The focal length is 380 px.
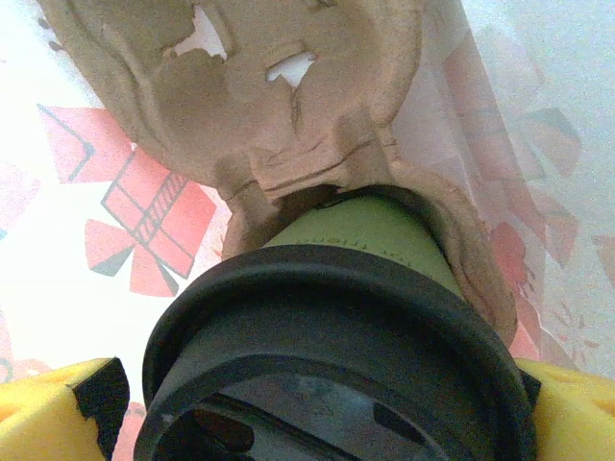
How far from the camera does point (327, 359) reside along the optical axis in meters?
0.065

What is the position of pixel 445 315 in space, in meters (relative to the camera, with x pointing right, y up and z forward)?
(0.026, -0.016, 0.072)

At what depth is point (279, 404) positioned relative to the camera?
74mm

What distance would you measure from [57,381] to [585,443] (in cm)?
10.0

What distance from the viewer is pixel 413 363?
6.9 cm

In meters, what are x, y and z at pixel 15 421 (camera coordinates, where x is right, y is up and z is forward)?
(-0.049, -0.032, 0.063)

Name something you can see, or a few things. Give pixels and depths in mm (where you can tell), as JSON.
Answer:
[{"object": "green-walled cup", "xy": [375, 235]}, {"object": "brown pulp tray", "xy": [260, 96]}, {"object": "black lid", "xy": [327, 356], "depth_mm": 65}]

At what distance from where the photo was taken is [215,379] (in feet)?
0.229

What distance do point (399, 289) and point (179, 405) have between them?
0.048 metres

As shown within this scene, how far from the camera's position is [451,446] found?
6.3 cm

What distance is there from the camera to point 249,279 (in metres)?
0.078

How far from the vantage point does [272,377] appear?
2.74 inches

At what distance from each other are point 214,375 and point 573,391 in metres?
0.068

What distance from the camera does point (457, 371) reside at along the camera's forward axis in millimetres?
76
